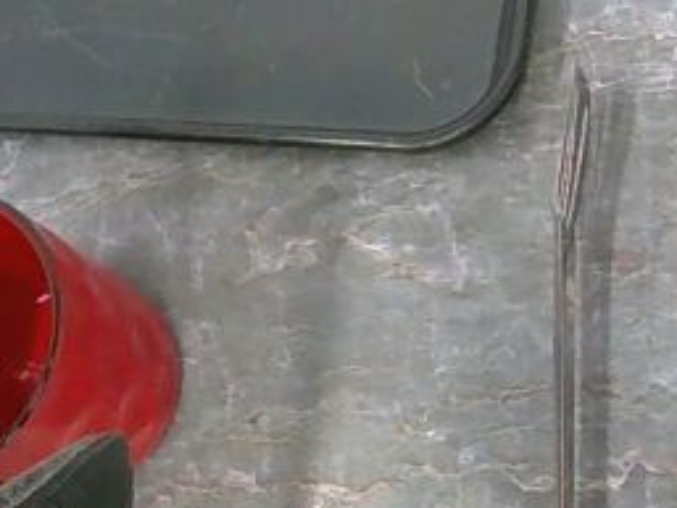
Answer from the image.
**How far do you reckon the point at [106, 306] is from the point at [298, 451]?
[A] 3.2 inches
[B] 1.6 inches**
A

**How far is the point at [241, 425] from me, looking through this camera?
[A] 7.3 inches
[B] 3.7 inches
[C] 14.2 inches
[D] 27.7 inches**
C

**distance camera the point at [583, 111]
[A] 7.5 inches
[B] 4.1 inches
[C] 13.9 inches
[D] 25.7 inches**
C

